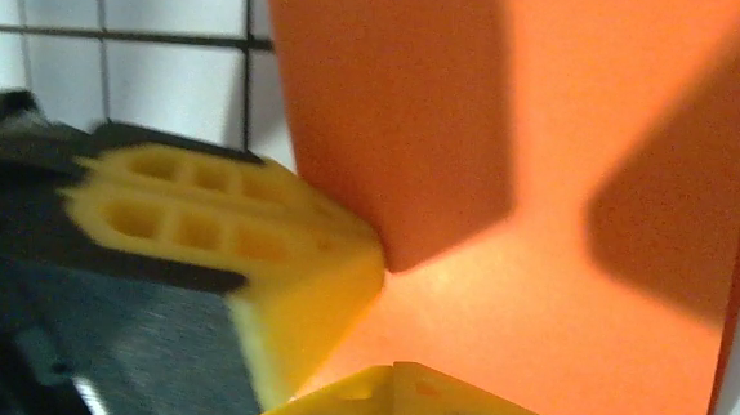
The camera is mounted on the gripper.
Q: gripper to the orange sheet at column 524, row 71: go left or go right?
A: right
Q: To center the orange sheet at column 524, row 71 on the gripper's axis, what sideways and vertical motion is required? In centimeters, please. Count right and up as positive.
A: [2.4, 5.3]
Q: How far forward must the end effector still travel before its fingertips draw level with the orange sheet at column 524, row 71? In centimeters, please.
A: 2.5
